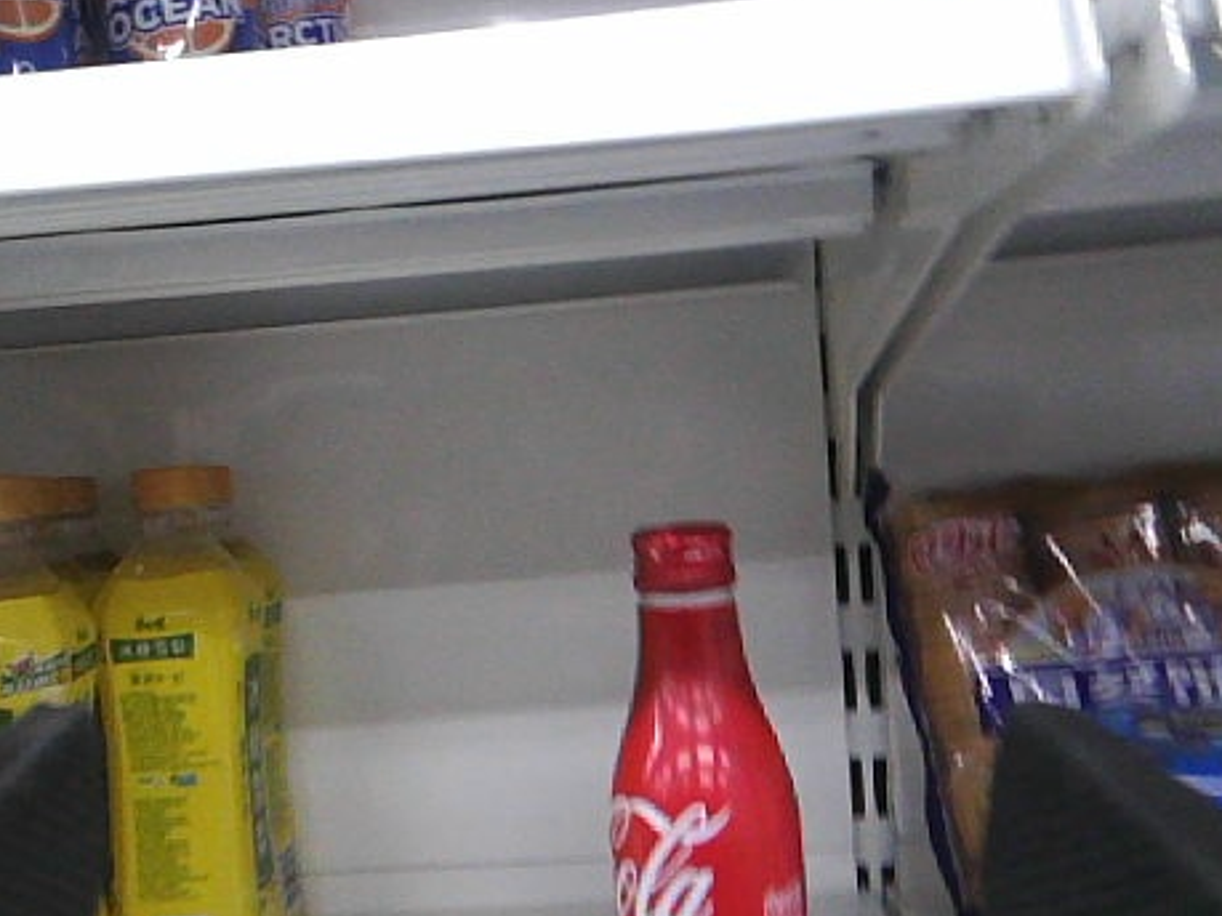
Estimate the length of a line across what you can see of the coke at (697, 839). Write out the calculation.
Real span ≈ 5.2 cm
Edge pixels: (610, 846), (799, 832)
Span in pixels = √((799 − 610)² + (846 − 832)²) = 190 px
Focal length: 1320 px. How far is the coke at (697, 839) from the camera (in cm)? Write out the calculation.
Depth = focal length × real span / span in pixels = 1320 × 5.2 / 190 = 36.1 cm
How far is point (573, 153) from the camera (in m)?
0.29
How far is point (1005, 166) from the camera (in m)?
0.34
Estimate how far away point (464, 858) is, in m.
0.63
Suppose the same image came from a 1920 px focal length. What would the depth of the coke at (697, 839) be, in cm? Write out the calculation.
Depth = focal length × real span / span in pixels = 1920 × 5.2 / 190 = 52.5 cm
